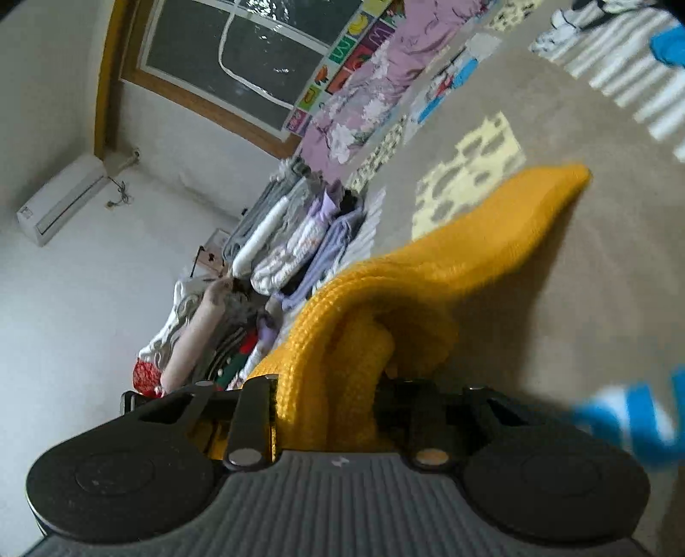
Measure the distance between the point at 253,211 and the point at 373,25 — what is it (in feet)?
4.371

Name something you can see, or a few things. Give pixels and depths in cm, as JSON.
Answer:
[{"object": "blanket", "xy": [600, 279], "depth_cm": 9.9}, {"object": "purple quilt", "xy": [368, 99], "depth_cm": 122.7}]

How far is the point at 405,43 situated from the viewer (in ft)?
3.342

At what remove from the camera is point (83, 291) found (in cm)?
157.6

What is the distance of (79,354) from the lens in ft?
4.616

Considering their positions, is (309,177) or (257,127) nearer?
(309,177)

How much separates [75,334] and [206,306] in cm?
160.2

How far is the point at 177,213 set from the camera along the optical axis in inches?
87.58

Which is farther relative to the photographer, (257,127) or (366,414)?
(257,127)

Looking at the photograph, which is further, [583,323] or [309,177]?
[309,177]

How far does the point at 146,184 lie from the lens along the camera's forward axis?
2.199 metres

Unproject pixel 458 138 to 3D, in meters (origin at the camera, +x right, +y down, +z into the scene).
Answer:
(0.142, -0.177, 0.328)

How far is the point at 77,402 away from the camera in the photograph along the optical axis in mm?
1274

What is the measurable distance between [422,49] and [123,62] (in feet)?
6.943

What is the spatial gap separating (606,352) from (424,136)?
472mm

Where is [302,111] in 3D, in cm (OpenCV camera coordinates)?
(-21.4, -103.3, 164.8)

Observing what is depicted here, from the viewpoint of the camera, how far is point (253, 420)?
69 millimetres

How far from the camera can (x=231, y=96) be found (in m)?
1.697
